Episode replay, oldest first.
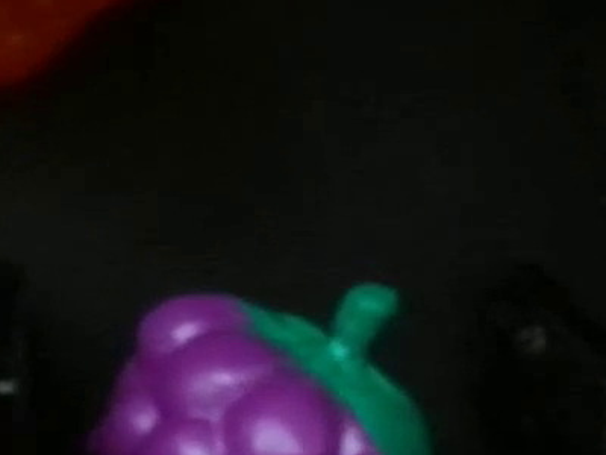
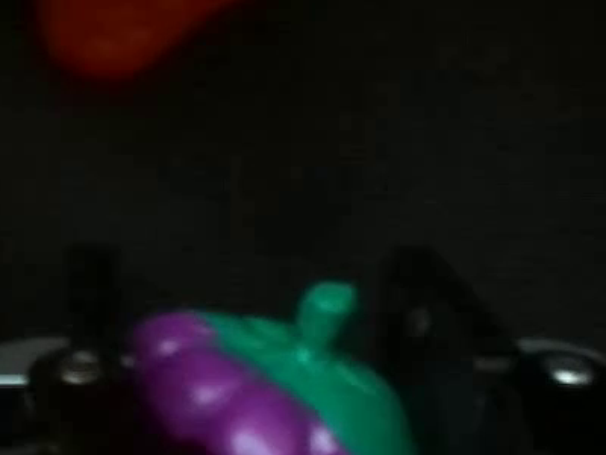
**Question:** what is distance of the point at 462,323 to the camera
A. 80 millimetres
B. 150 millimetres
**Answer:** B

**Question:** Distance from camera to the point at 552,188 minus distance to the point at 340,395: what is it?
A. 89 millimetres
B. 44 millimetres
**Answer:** B

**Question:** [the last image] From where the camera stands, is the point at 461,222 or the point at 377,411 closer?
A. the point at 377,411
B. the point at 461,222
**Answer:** A

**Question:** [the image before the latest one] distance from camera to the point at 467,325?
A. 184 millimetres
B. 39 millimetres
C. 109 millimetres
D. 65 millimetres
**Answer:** A

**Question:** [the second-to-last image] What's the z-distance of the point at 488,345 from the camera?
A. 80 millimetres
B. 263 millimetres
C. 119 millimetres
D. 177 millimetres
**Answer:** D

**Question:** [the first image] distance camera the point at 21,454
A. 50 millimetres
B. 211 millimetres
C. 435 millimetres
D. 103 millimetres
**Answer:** D

